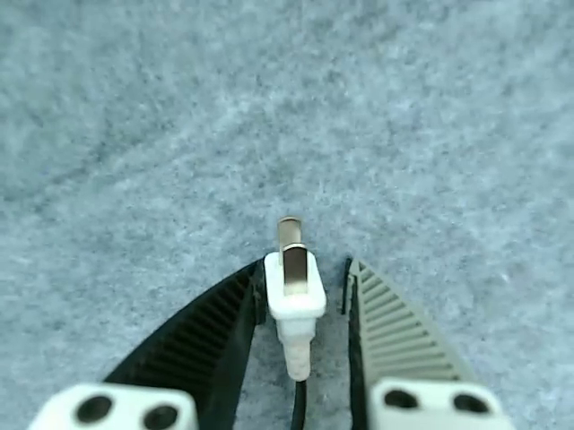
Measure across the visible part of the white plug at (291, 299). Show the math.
True size ≈ 1.5 cm
Edge pixels: (269, 306), (324, 290)
Size in pixels = √((324 − 269)² + (306 − 290)²) = 57 px
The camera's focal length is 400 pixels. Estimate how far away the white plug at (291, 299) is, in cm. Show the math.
Depth = focal length × true size ÷ size in pixels = 400 × 1.5 ÷ 57 = 10.5 cm
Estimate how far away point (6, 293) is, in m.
0.120
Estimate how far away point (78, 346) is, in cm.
13.0
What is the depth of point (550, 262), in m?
0.123
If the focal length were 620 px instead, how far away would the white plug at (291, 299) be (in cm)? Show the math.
Depth = focal length × true size ÷ size in pixels = 620 × 1.5 ÷ 57 = 16.3 cm
